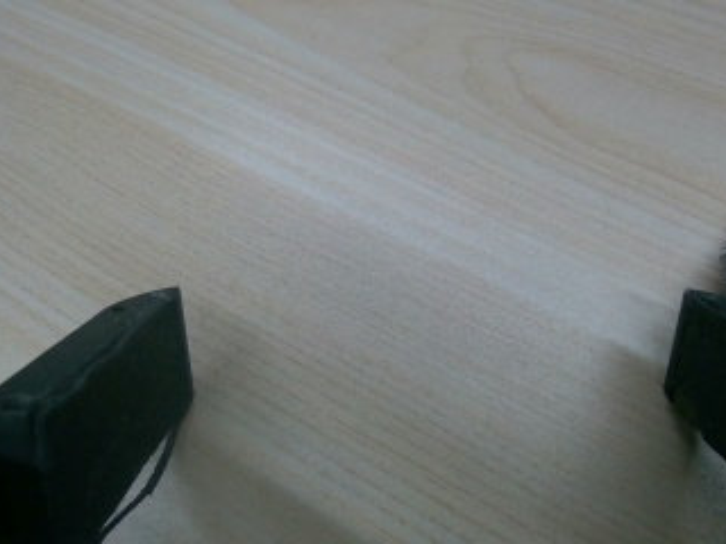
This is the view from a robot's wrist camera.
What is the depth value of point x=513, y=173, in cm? 11.9 centimeters.
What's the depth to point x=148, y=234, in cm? 11.5 centimeters.
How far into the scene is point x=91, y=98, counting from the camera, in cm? 13.6 centimeters.
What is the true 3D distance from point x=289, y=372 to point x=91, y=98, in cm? 9.7 centimeters.
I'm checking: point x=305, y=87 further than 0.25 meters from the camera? No.
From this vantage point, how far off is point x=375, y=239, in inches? 4.4 inches.
